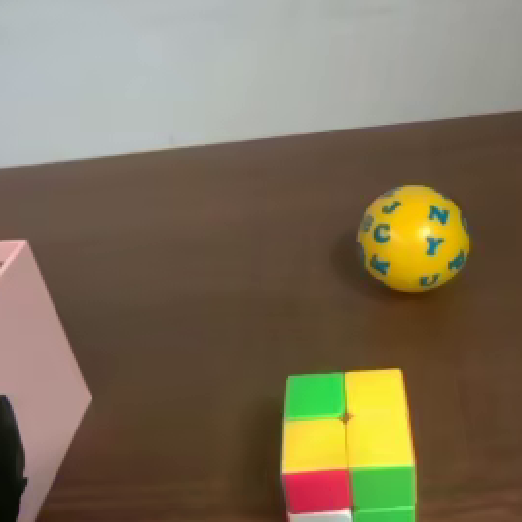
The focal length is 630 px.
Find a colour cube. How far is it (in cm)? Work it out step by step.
Pixel: (349, 454)
Opposite edges: (284, 462), (414, 455)
Apparent span = sqrt((414 - 284)**2 + (462 - 455)**2) = 130 px
Actual span ~ 4.8 cm
Distance = focal length * actual span / apparent span = 630 * 4.8 / 130 = 23.3 cm
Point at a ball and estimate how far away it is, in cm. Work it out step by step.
Pixel: (413, 228)
Opposite edges: (359, 238), (468, 238)
Apparent span = 468 - 359 = 109 px
Actual span ~ 6.3 cm
Distance = focal length * actual span / apparent span = 630 * 6.3 / 109 = 36.4 cm
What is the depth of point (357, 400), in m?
0.256
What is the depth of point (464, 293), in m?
0.389
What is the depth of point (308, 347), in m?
0.360
